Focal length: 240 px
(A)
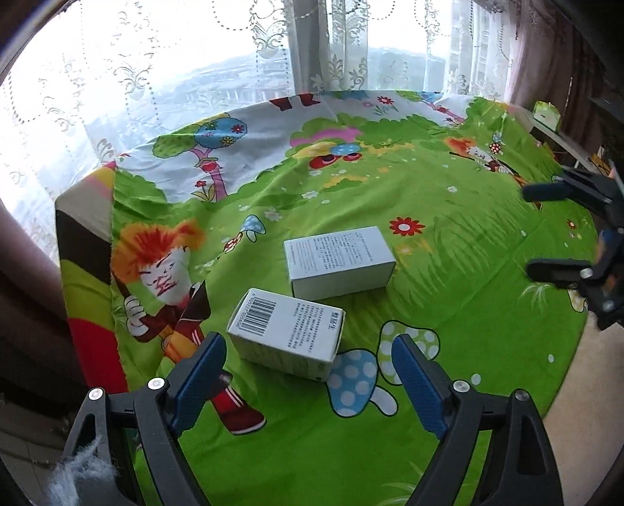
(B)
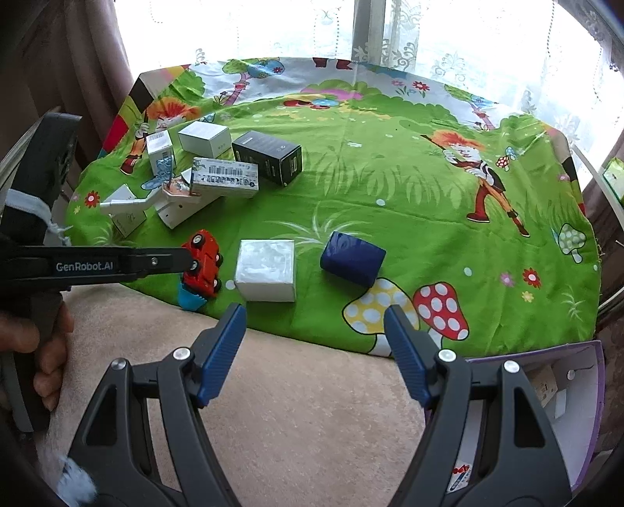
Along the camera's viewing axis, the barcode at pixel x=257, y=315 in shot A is 15 cm out.
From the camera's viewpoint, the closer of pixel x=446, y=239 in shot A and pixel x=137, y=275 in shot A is pixel x=137, y=275 in shot A.
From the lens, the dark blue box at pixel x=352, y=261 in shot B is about 19 cm away.
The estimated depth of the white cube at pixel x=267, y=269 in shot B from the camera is 17 cm.
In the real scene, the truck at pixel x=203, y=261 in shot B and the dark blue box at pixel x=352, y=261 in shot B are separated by 12 cm, point to point.
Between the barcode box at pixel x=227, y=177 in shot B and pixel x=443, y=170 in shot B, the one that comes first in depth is the barcode box at pixel x=227, y=177 in shot B.
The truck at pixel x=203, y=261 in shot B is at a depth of 18 cm.
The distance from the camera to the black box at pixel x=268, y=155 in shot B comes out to 25 cm.
